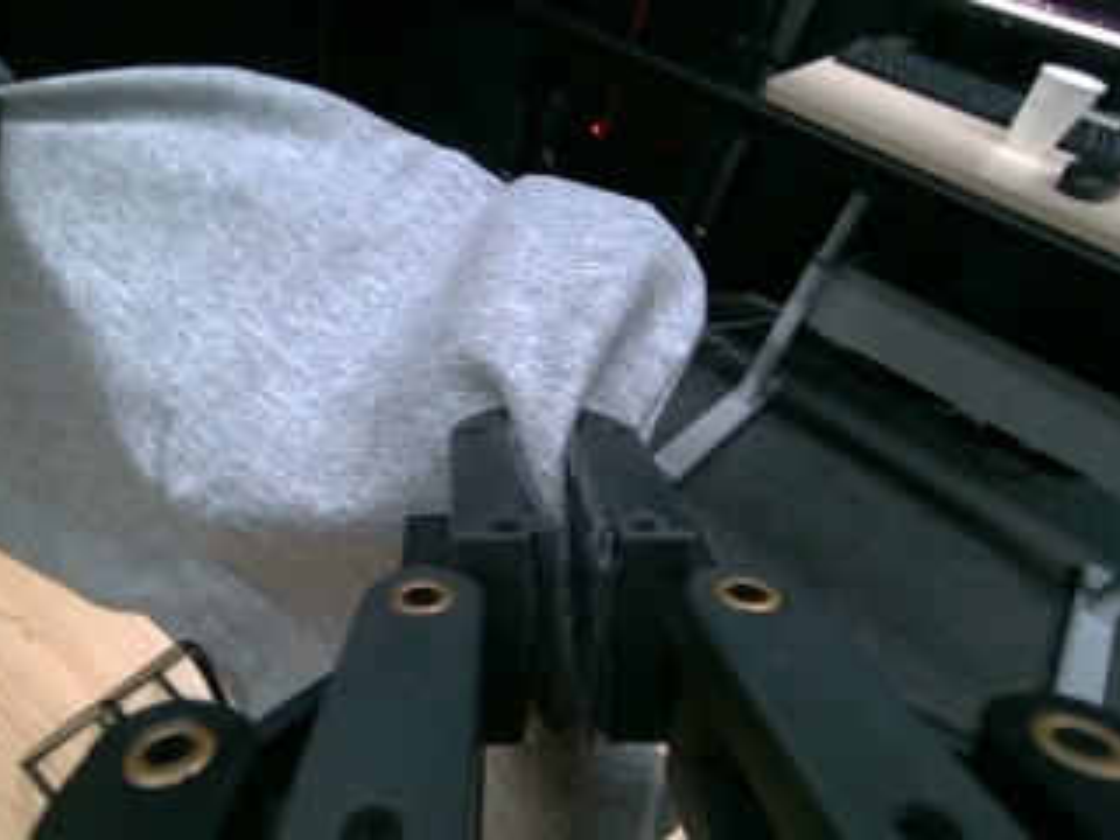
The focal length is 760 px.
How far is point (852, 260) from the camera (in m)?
1.58
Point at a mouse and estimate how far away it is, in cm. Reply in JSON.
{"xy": [1086, 173], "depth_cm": 90.0}
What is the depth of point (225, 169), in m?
0.18
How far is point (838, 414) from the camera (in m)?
1.76
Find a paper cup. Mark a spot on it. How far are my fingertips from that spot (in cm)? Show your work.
Where the fingertips would meet: at (531, 464), depth ≈ 11.2 cm
Paper cup: at (1051, 106), depth ≈ 94.2 cm
Ahead = object depth - fingertip depth = 94.2 - 11.2 = 83.0 cm
Right of the fingertips ≈ 71.6 cm
Down from the fingertips ≈ -39.7 cm
Distance = √(ahead² + right² + down²) = √(83.0² + 71.6² + (-39.7)²) = 116.6 cm
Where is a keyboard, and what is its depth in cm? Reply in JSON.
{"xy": [939, 82], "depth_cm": 110.5}
